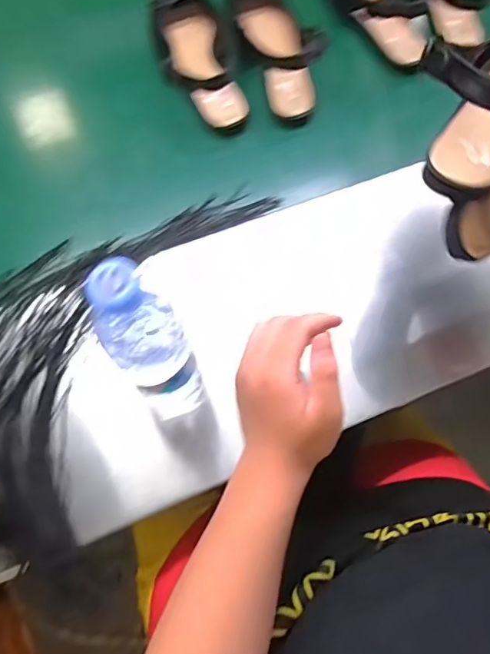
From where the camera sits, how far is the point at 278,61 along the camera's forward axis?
62.5 centimetres

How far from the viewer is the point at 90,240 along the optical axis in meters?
0.563

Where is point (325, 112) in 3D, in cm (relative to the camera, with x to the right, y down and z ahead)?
(10.2, -27.0, 63.0)

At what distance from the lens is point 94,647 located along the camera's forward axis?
1100 mm

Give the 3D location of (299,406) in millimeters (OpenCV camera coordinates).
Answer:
(42, 61, 378)

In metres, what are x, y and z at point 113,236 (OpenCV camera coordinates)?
(-0.149, -0.102, 0.566)

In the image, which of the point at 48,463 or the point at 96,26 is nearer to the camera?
the point at 48,463

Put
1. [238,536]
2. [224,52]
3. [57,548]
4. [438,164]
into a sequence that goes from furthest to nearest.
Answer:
[224,52] → [57,548] → [238,536] → [438,164]

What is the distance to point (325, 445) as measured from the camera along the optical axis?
15.40 inches

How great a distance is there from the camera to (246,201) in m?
0.582

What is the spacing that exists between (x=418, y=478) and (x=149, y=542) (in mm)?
321

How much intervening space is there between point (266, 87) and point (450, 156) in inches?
13.65

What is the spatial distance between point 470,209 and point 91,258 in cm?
38.4

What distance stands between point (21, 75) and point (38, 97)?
0.066m

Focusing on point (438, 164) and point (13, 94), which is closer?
point (438, 164)

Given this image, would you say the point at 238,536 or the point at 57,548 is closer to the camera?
the point at 238,536

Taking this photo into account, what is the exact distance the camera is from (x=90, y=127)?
1562mm

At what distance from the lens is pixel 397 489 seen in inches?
21.79

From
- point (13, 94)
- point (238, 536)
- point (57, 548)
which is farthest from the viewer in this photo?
point (13, 94)

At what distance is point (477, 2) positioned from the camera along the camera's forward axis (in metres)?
0.632

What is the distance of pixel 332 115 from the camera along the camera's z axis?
2.059 feet

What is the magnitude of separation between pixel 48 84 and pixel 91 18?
22.1 cm

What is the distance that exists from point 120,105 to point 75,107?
13.7 centimetres
